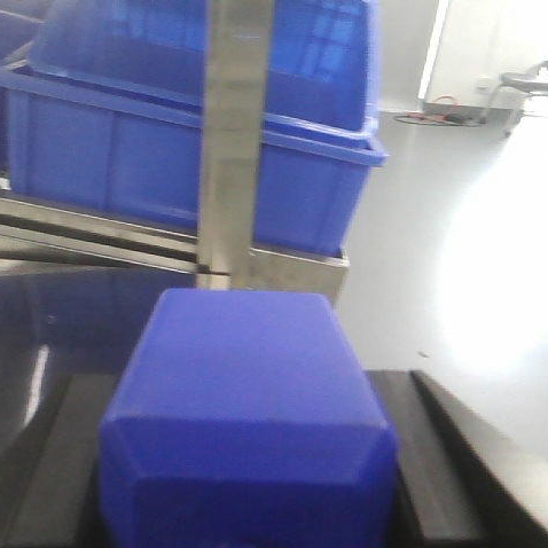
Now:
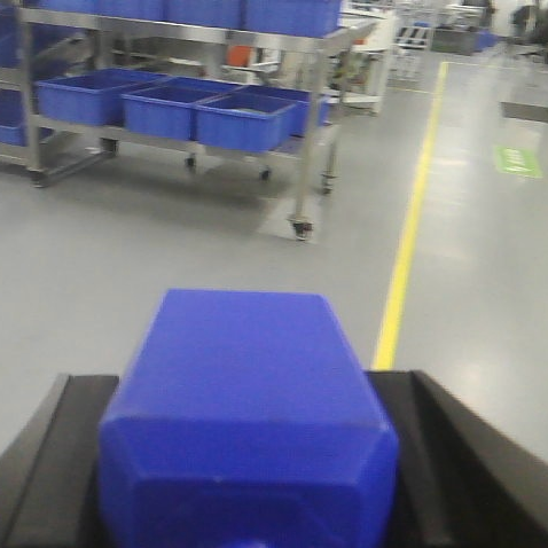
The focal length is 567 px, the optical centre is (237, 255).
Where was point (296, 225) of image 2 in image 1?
hidden
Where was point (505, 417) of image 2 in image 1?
[501, 423]
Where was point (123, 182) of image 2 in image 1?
hidden
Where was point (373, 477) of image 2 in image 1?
on the gripper
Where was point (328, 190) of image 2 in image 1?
hidden
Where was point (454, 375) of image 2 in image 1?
[451, 380]
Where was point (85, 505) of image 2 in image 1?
on the gripper
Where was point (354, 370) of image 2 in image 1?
on the gripper
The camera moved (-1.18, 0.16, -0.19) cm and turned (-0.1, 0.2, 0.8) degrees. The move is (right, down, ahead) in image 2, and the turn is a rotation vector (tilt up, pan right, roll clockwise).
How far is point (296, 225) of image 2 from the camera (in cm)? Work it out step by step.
Match in image 1: hidden, so can't triangulate
Estimated depth ≈ 260.0 cm
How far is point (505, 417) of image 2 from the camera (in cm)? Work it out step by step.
Match in image 1: (501, 423)
Lens distortion: small
With the camera's turn undone = (501, 423) rotated by (0.1, -0.2, -0.8) degrees = (501, 418)
Shift in x = 501 − 505 = -4 px, too small to triangulate
Estimated depth ≈ 158.6 cm
